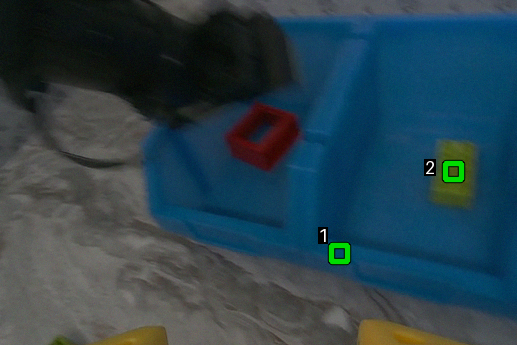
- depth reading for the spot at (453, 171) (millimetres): 359
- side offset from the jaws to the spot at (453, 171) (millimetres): right 177
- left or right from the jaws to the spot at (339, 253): right
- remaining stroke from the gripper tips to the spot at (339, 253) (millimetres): 182
